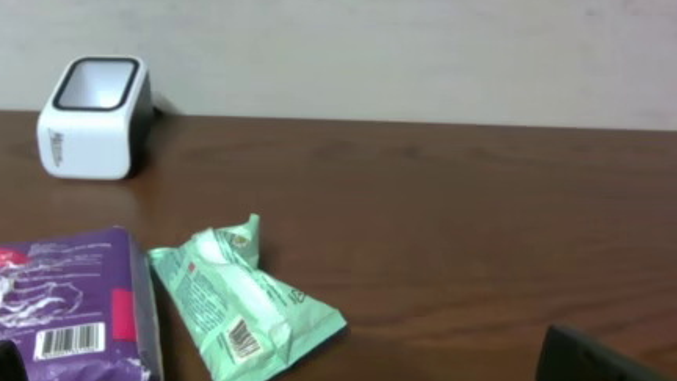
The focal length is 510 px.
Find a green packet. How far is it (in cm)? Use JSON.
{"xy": [256, 323], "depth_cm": 28.5}
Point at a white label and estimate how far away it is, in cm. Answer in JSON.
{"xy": [79, 339], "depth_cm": 24.4}
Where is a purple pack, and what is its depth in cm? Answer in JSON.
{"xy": [54, 293], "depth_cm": 26.7}
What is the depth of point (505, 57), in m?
0.550
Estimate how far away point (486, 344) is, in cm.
31.1
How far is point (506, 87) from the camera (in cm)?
56.7
